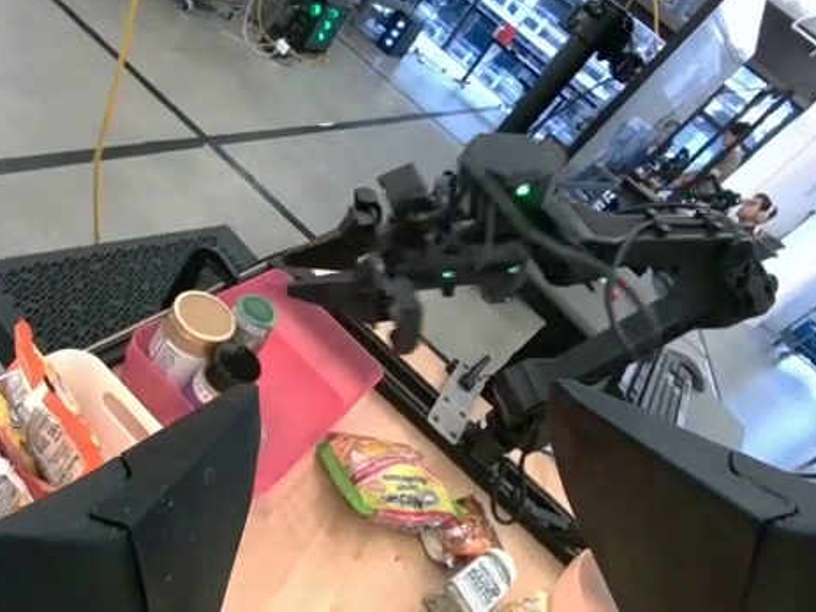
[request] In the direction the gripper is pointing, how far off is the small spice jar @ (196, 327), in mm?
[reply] Approx. 355 mm.
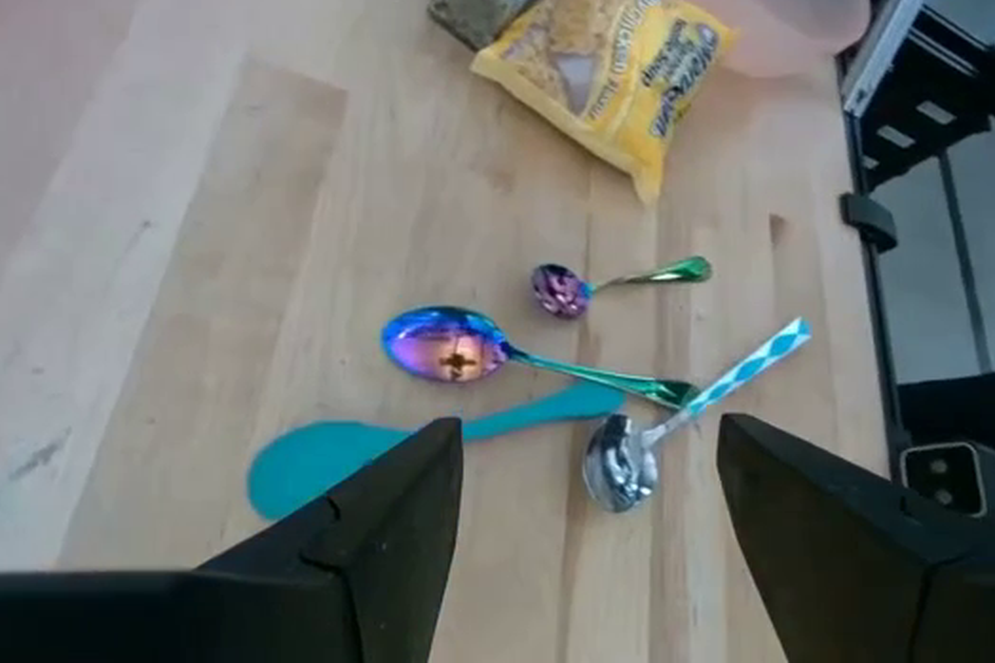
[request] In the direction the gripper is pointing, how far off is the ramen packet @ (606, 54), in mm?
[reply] Approx. 265 mm.
